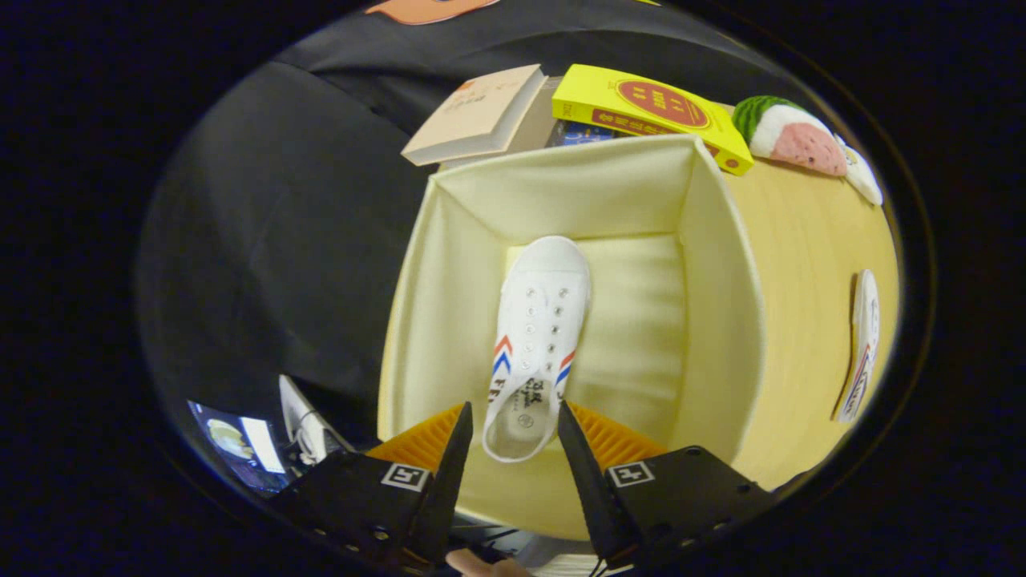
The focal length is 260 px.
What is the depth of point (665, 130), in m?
0.198
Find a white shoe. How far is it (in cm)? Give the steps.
Location: (536, 337)
Edge pixels: (495, 344), (575, 355)
Apparent size = √((575 - 495)² + (355 - 344)²) = 81 px
Actual size ≈ 7.9 cm
Depth = focal length · actual size / apparent size = 260 · 7.9 / 81 = 25.4 cm
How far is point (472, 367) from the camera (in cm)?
23.0
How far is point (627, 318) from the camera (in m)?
0.244
